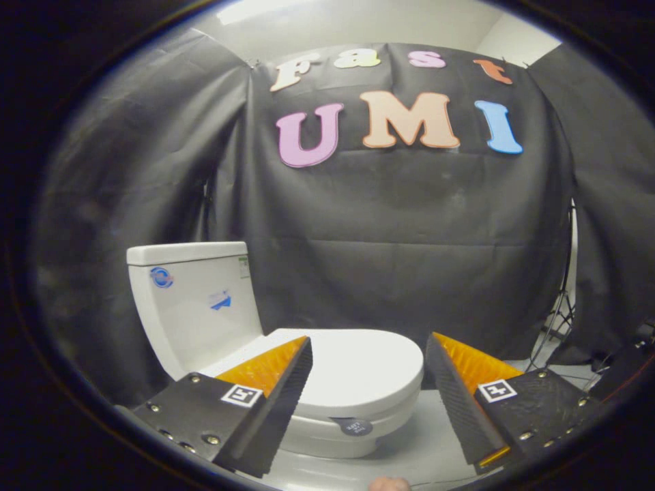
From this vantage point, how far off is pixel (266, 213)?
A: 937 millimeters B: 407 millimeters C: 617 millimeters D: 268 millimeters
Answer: A
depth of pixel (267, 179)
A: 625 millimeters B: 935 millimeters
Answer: B
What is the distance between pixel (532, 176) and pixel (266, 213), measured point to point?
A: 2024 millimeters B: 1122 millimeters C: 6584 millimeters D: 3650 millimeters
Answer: B
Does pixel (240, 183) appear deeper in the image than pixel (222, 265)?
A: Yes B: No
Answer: A
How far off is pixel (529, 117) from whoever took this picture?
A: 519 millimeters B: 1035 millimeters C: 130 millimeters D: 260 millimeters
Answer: A
